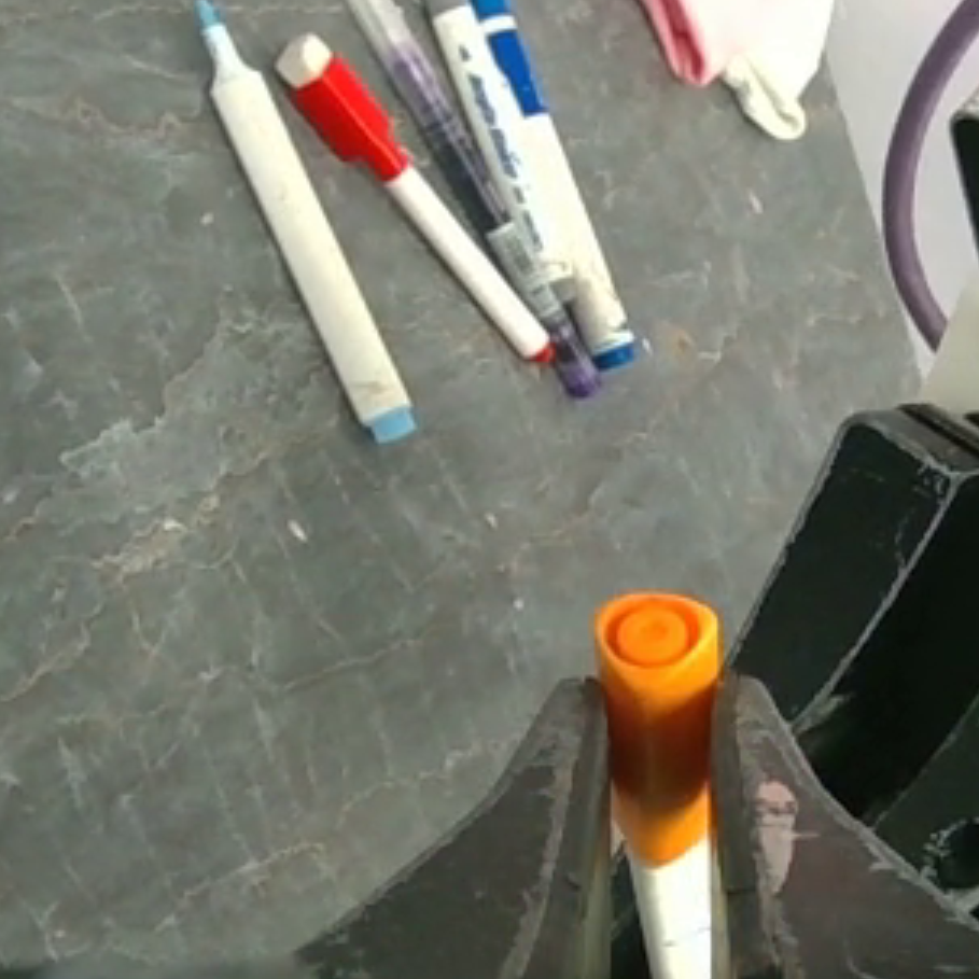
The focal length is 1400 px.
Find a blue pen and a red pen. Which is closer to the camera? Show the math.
Blue pen: pixel (570, 227), depth ≈ 43.1 cm
Red pen: pixel (331, 98), depth ≈ 35.1 cm
Comparison: 35.1 < 43.1
Closer to the camera: red pen
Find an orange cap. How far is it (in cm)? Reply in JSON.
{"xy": [654, 631], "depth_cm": 13.5}
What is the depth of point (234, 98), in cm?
32.7
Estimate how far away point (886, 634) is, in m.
0.197
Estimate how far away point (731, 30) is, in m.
0.567
